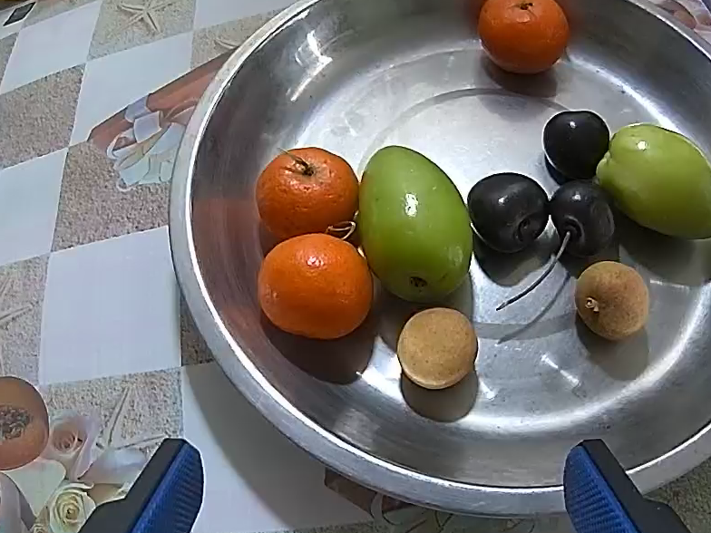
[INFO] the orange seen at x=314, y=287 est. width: 3.6 centimeters.
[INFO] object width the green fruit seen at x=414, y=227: 3.5 centimeters.
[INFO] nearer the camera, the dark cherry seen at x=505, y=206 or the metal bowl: The dark cherry.
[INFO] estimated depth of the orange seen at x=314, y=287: 16.9 centimeters.
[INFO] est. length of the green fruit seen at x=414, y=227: 5.0 centimeters.
